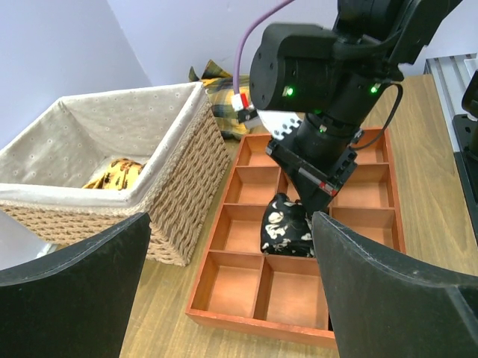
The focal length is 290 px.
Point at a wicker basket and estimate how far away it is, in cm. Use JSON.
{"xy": [181, 175], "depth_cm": 44.9}
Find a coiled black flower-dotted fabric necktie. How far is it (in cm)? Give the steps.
Position in the image: (286, 227)
Edges: (287, 197), (287, 255)
Apparent size = 255 − 197 = 58 px
Physical size ≈ 7.6 cm
Distance from the camera = focal length × physical size ÷ apparent size = 290 × 7.6 ÷ 58 = 38.0 cm
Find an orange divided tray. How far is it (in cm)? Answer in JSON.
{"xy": [287, 311], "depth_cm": 38.0}
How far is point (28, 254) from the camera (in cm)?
57.2
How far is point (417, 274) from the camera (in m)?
0.071
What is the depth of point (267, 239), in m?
0.380
